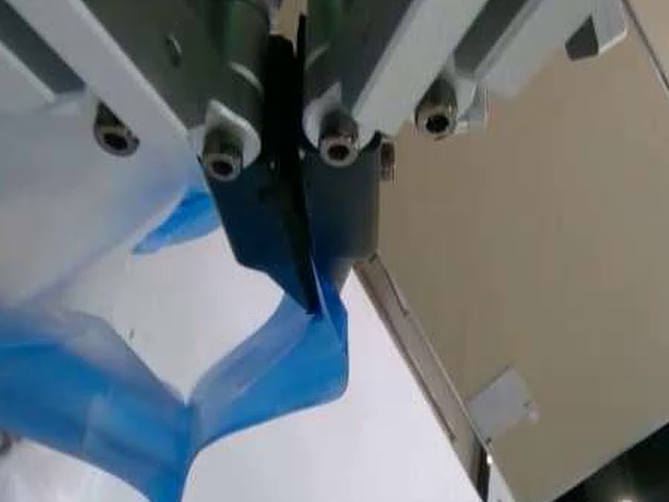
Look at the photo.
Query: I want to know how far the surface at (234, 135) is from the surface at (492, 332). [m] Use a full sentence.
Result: Measured point to point, the surface at (234, 135) and the surface at (492, 332) are 2.08 m apart.
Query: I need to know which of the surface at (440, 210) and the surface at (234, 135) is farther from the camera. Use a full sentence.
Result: Measured from the camera, the farther of the surface at (440, 210) and the surface at (234, 135) is the surface at (440, 210).
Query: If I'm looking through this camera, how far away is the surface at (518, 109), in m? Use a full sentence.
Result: The surface at (518, 109) appears at a camera distance of 1.90 m.
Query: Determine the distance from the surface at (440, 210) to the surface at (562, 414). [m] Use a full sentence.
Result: The segment joining the surface at (440, 210) and the surface at (562, 414) has a length of 0.85 m.
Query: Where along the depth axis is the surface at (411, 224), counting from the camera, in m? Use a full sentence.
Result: From where the picture was taken, the surface at (411, 224) is about 2.07 m away.
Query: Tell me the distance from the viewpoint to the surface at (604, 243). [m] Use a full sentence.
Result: The photo places the surface at (604, 243) at a depth of 1.89 m.
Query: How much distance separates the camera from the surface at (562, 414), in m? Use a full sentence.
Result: Seen from the camera, the surface at (562, 414) lies at a depth of 2.00 m.
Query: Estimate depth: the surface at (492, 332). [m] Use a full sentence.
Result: Measured from the camera, the surface at (492, 332) is 2.03 m away.
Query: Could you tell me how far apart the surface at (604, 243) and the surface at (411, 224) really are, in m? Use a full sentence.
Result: The 3D distance between the surface at (604, 243) and the surface at (411, 224) comes to 0.79 m.
